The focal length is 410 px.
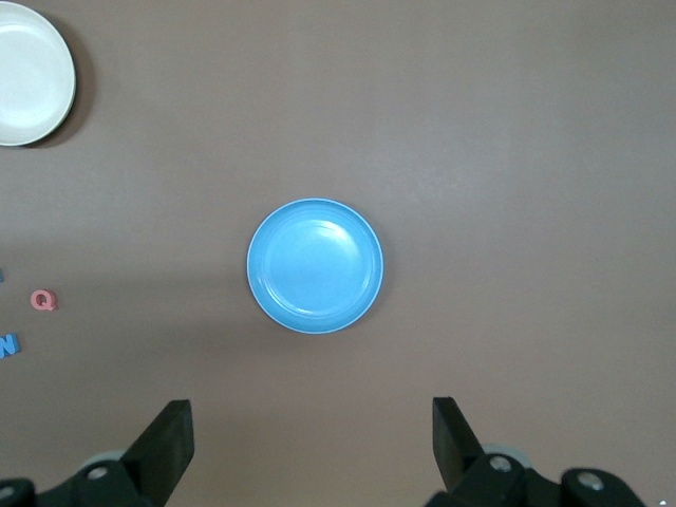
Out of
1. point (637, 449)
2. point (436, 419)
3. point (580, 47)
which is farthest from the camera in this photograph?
point (637, 449)

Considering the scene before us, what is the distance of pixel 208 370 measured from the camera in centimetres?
63.7

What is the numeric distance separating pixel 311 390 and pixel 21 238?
1.659 feet

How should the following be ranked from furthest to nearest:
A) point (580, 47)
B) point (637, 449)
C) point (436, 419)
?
point (637, 449)
point (580, 47)
point (436, 419)

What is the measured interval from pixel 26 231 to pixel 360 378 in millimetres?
562

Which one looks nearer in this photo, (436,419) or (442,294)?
(436,419)

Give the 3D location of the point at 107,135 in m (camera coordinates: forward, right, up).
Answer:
(0.607, -0.349, 0.179)

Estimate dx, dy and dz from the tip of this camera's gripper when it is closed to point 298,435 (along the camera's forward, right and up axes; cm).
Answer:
(47.9, -5.5, -22.5)

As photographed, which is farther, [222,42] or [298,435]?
[298,435]

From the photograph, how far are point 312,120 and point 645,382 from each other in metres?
0.642

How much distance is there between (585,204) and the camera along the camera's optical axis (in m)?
0.596

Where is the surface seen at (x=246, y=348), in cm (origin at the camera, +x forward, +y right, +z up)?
(63.1, -14.5, -14.3)

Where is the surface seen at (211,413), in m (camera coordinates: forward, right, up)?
(0.644, -0.203, -0.250)

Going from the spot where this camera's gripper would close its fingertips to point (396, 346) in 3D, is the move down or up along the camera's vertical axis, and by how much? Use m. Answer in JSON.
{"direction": "down", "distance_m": 0.080}

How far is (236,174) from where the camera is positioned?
23.92 inches

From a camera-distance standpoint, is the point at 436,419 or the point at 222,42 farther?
the point at 222,42

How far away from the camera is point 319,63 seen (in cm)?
59.0

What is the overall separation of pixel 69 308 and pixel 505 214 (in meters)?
0.684

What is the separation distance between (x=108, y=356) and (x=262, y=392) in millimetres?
250

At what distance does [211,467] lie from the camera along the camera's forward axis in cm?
65.3

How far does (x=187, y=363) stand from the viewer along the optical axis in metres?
0.637

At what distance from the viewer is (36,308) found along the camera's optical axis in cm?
63.5

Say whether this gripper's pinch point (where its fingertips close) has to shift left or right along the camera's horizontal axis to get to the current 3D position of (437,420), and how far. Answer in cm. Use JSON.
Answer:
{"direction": "right", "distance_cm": 4.4}

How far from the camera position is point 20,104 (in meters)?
0.602

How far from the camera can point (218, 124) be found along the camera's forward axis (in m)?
0.601

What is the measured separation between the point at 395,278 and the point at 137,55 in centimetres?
50.3

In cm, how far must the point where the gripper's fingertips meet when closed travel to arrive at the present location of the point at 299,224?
45.6
